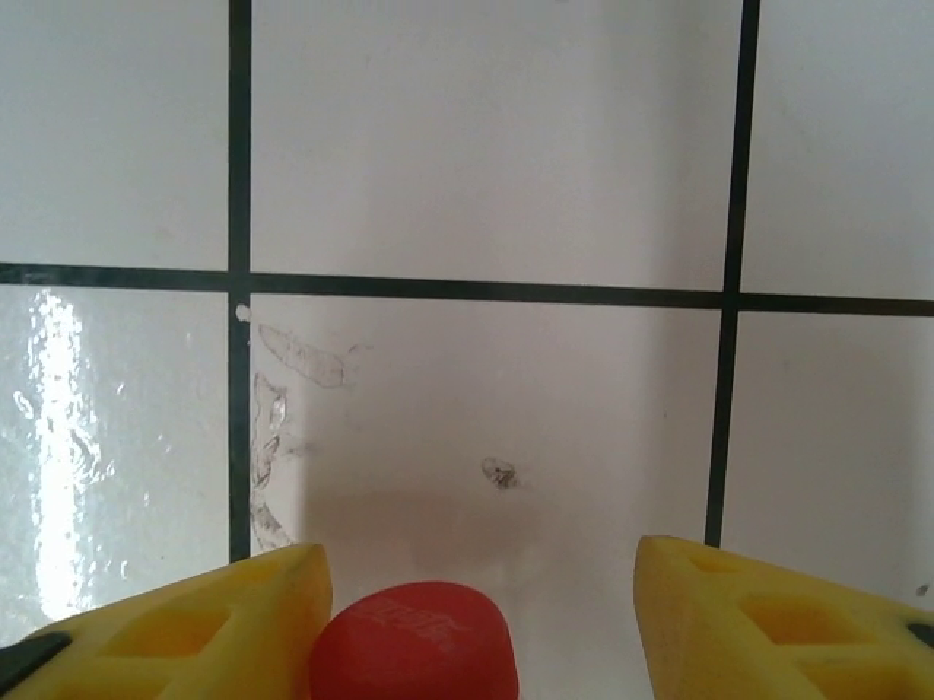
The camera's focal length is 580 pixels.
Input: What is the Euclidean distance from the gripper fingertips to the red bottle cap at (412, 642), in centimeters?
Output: 1.8
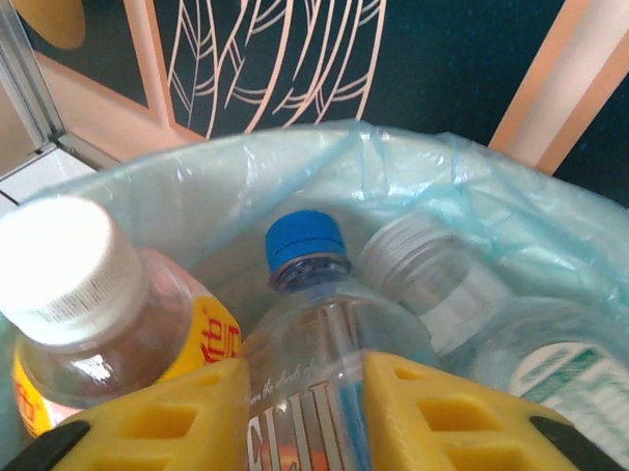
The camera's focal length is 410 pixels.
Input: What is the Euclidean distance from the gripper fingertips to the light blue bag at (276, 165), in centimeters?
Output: 8.7
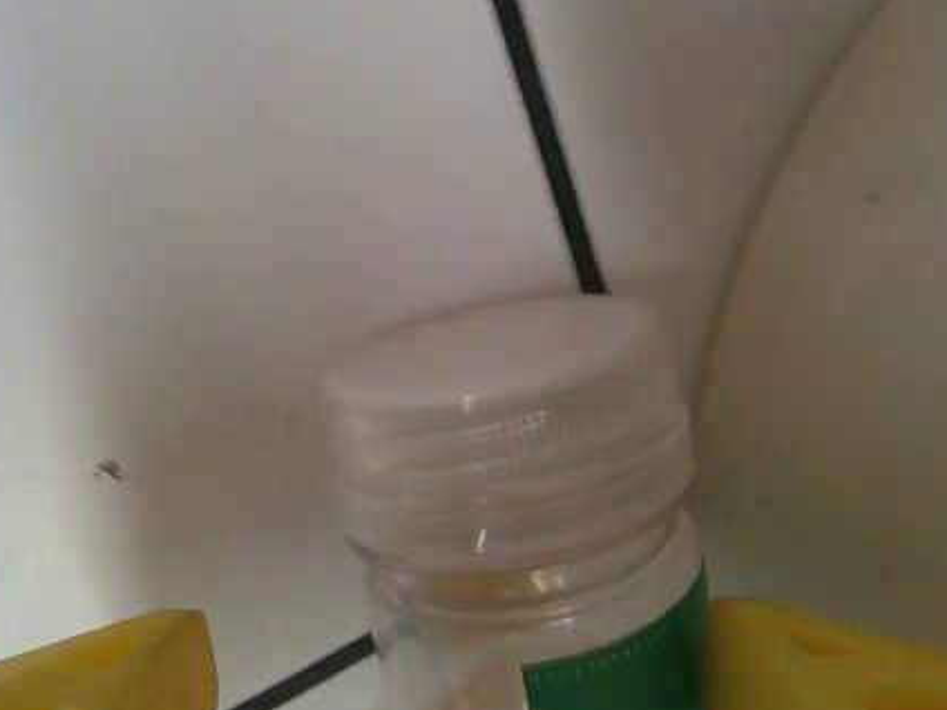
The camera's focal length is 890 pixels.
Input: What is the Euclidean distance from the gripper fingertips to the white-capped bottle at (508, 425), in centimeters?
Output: 2.4
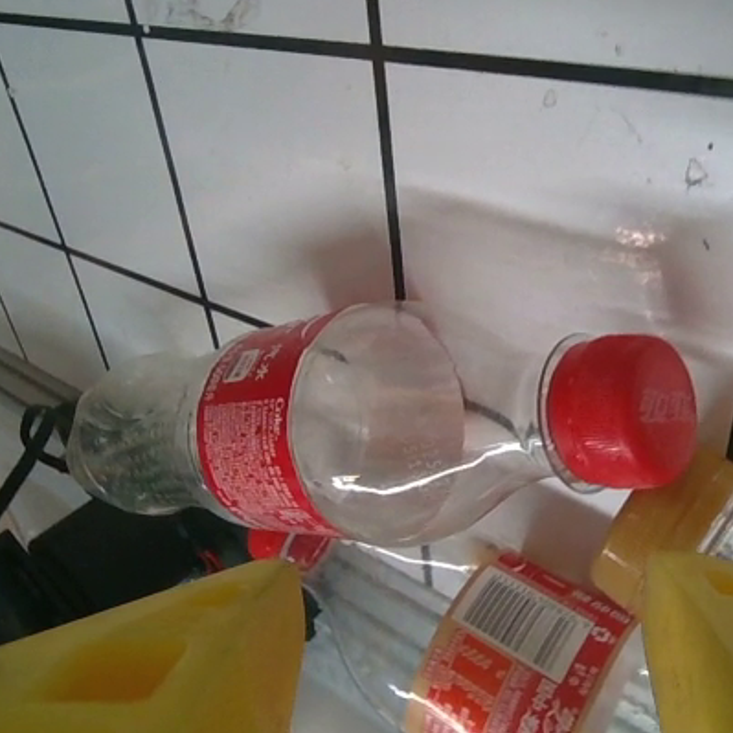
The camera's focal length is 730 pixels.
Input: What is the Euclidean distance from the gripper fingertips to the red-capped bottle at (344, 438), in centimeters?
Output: 8.5
